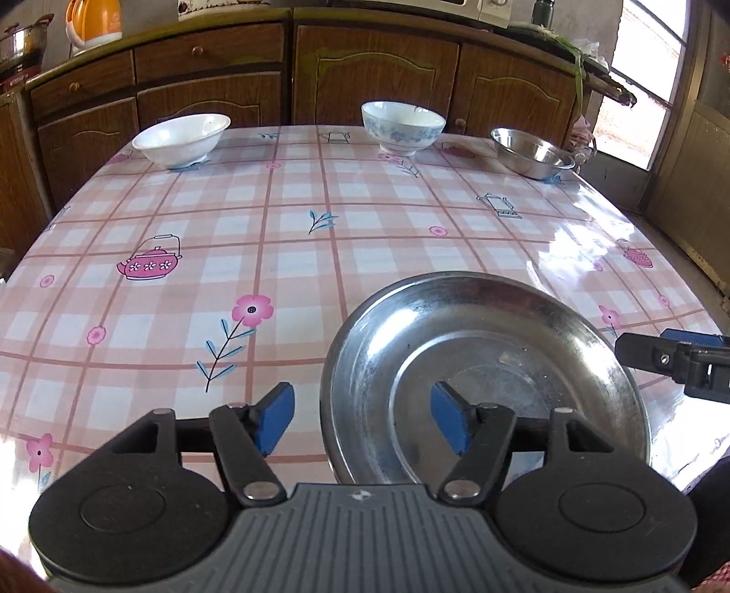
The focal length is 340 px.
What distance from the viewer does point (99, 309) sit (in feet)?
0.745

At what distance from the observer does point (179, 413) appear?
184 mm

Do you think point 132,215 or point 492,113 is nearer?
point 132,215

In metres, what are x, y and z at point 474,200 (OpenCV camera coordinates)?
(0.145, -0.148, 0.413)

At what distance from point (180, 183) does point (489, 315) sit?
1.321 ft

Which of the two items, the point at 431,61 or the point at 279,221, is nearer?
the point at 279,221

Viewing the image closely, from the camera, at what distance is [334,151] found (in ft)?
1.565

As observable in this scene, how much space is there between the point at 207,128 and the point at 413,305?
0.452 metres

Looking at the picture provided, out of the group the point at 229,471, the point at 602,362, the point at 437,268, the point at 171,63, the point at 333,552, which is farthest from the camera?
the point at 171,63

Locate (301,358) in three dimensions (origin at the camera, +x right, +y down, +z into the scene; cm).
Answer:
(-4.2, 3.1, 22.3)

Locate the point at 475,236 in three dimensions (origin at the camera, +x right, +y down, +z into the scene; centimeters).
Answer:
(12.0, -8.2, 34.5)

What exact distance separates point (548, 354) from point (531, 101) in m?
0.807

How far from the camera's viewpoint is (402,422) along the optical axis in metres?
0.189

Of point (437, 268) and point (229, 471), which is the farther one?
point (437, 268)

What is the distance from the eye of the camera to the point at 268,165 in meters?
0.426

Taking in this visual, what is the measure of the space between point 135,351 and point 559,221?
0.507 meters

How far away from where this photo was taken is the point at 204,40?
0.513 m

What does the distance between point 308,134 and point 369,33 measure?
1.078 ft

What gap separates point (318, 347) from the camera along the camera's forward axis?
0.231 metres

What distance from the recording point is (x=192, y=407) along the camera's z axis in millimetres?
188

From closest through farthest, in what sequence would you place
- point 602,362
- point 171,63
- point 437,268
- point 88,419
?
point 88,419
point 602,362
point 437,268
point 171,63

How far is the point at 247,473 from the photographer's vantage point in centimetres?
6.5

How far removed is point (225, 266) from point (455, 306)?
0.196m
